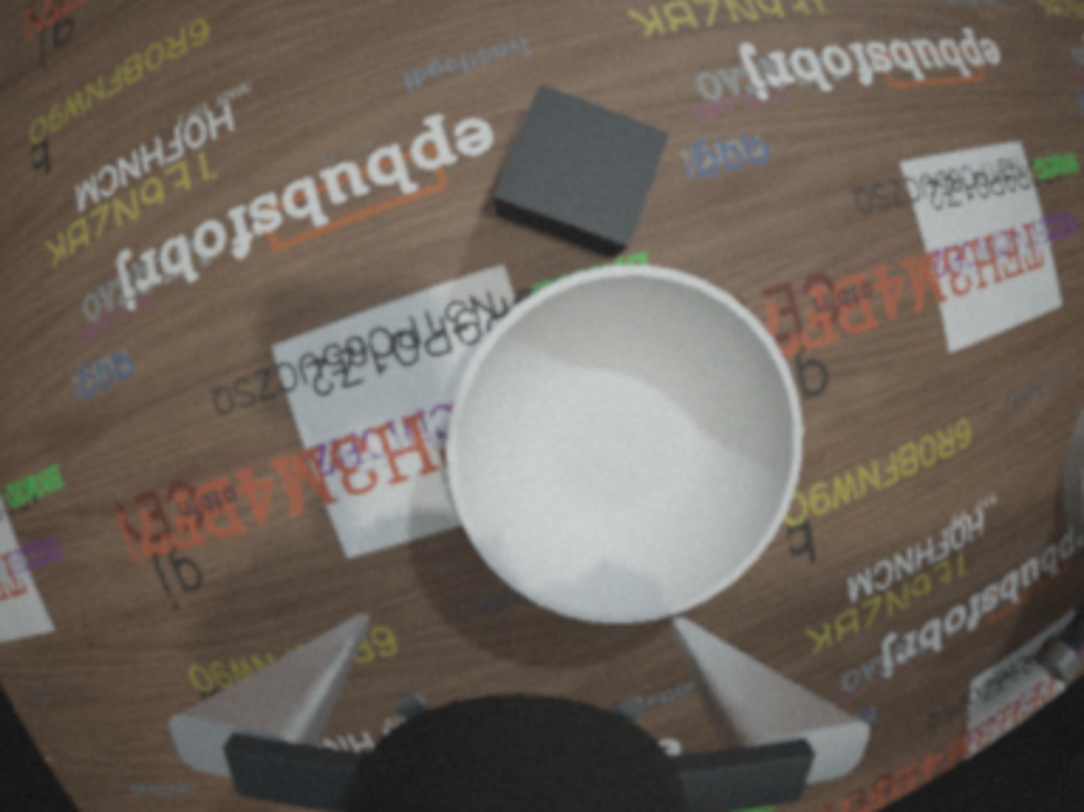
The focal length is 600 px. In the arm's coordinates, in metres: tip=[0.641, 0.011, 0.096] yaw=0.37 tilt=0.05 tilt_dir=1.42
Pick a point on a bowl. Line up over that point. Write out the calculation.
Bowl: at (624, 442)
Where the gripper would land: (517, 556)
Error right in the image ~ 0.040 m
Error up in the image ~ 0.037 m
Image right, in the arm's axes = (cos(yaw), sin(yaw)) = (cos(0.37), sin(0.37)) = (0.932, 0.362)
Image up, in the arm's axes = (-sin(yaw), cos(yaw)) = (-0.362, 0.932)
Move = error right * image right + error up * image up = 0.040 * (0.932, 0.362) + 0.037 * (-0.362, 0.932) = (0.024, 0.049) m
New position = tip + move = (0.641, 0.011) + (0.024, 0.049) = (0.665, 0.060) m
Length of the move = sqrt(0.024**2 + 0.049**2) = 0.055 m
Lined up to begin with (within 0.02 m)? 0.055 >= 0.02, so no
